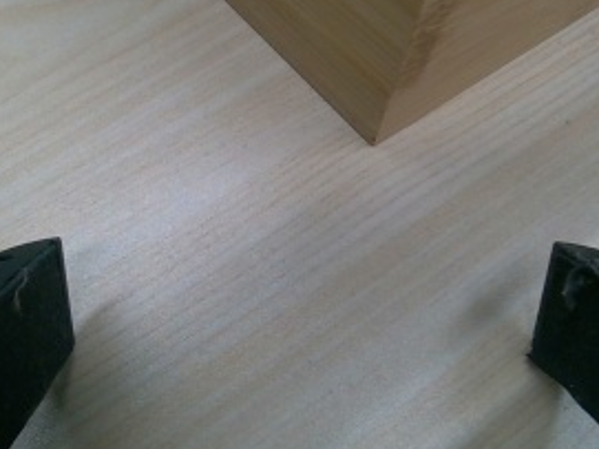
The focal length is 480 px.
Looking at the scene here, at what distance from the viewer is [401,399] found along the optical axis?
0.091 m

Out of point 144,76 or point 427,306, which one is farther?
point 144,76

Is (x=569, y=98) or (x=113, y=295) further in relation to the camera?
(x=569, y=98)

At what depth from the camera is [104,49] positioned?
5.10 inches

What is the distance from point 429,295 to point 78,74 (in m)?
0.105

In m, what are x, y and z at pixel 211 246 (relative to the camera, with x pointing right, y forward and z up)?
(-0.019, 0.104, -0.005)

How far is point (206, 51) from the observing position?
0.131 metres

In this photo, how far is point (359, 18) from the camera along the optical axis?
100 mm

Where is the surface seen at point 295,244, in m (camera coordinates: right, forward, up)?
(-0.001, 0.105, -0.004)

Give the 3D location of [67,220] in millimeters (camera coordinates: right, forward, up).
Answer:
(-53, 104, 1)

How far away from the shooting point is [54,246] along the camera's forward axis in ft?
0.246

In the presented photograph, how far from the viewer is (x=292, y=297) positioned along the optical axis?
0.326ft

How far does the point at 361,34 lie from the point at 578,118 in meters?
0.063

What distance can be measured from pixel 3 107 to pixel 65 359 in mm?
72

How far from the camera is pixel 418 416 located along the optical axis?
90 millimetres

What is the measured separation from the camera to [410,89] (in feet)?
0.353

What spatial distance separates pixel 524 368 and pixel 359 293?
0.113 feet

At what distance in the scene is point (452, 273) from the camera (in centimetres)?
10.4

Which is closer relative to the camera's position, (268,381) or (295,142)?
(268,381)

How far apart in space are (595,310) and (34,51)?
14.3cm
